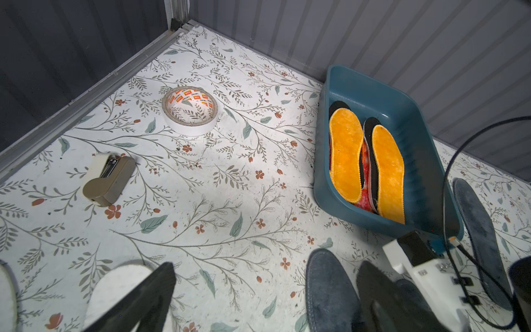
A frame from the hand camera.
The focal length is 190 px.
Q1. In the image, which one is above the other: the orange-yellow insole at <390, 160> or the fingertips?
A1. the orange-yellow insole at <390, 160>

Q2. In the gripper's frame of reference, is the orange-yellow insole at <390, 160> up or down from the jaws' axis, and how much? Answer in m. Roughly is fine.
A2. down by 0.07 meters

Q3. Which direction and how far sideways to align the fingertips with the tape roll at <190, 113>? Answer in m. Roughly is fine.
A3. left by 0.14 meters

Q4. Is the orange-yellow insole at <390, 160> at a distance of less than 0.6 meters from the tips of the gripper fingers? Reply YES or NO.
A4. YES

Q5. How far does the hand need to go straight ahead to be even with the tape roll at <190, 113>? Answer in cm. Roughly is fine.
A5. 28 centimeters

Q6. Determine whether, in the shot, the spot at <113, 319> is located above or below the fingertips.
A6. below

